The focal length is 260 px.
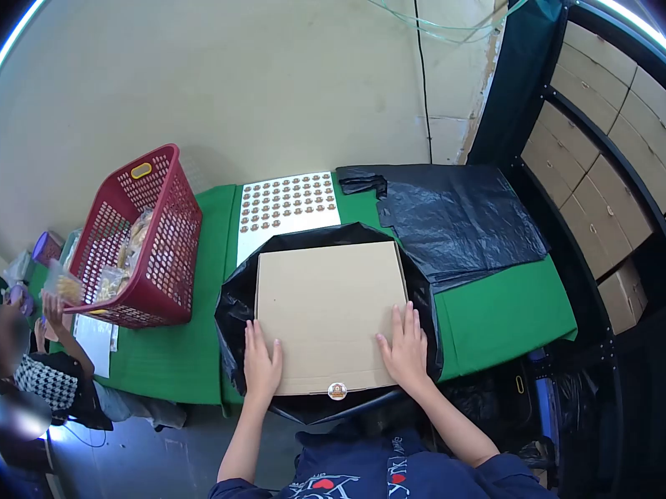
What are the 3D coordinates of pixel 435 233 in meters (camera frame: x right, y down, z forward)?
(0.342, -0.056, 0.809)

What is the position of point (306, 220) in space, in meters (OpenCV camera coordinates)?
(-0.089, -0.100, 0.868)

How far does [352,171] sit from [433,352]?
748mm

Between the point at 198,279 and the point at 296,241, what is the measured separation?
397mm

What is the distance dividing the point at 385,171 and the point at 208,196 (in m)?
0.742

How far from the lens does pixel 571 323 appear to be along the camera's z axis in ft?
1.839

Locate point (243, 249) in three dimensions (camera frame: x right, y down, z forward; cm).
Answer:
(-29.8, 0.1, 81.7)

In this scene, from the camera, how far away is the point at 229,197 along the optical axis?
3.152ft

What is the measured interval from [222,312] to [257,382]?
0.227 meters

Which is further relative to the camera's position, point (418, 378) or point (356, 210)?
point (356, 210)

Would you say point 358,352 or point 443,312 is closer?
point 358,352

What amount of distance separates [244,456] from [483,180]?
4.073 feet

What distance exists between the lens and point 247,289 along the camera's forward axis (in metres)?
0.555

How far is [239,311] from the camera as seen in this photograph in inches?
21.71

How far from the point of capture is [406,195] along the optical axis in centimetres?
89.2

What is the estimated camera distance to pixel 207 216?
3.021 ft

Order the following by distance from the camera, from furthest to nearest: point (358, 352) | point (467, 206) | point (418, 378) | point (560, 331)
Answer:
point (467, 206) > point (560, 331) > point (358, 352) > point (418, 378)

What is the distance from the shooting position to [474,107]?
0.744 m

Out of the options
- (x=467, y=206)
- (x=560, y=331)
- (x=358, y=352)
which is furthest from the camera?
(x=467, y=206)

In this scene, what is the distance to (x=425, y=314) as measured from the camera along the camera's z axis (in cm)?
49.0

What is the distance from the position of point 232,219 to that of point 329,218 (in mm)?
355

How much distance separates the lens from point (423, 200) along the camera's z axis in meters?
0.881

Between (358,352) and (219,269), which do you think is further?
(219,269)
